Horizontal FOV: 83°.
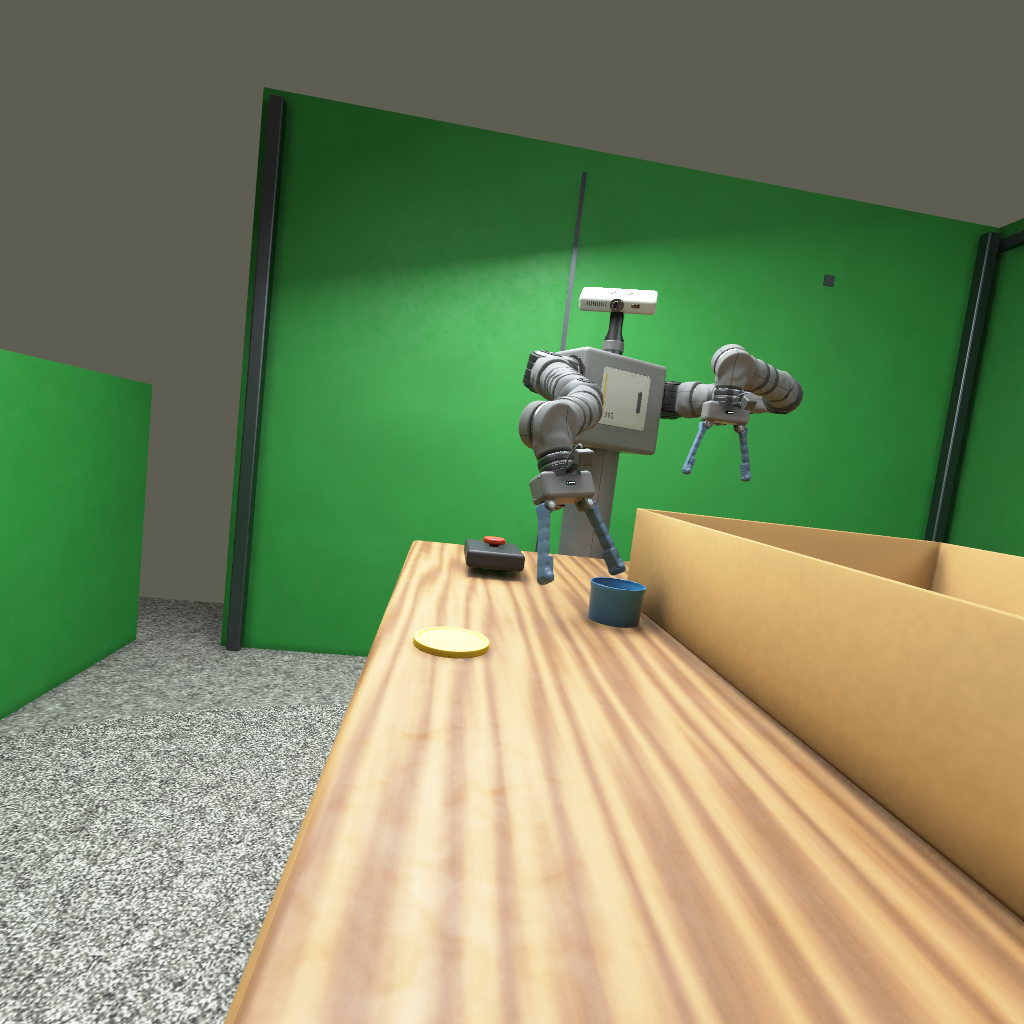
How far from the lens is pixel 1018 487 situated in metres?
2.522

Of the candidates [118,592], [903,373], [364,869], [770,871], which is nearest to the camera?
[364,869]

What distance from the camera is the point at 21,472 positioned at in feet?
5.607

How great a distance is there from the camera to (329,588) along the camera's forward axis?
2562 mm

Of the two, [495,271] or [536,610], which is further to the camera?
[495,271]

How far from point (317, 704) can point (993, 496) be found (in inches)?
121.03

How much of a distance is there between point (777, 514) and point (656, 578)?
208.3cm

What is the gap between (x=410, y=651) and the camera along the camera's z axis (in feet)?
2.250

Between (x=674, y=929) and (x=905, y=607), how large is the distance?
1.003 feet

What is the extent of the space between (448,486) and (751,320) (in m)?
1.601

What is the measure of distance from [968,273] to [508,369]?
2.280 meters

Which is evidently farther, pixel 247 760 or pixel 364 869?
pixel 247 760

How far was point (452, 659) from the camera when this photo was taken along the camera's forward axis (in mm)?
676

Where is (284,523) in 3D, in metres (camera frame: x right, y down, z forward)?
(-0.999, 0.051, 2.512)

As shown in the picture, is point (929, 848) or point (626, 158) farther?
point (626, 158)

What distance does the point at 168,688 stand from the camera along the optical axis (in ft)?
6.794

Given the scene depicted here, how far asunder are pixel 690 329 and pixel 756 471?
2.430 feet

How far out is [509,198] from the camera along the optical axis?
2.481 meters

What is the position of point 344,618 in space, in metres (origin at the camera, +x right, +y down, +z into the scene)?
(-0.756, 0.481, 2.583)

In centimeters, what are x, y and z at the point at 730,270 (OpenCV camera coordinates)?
(100.2, -110.7, 262.2)

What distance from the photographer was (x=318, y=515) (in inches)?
99.41

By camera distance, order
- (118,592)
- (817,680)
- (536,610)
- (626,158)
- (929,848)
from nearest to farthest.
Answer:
(929,848) < (817,680) < (536,610) < (118,592) < (626,158)

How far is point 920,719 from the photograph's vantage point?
0.429 metres
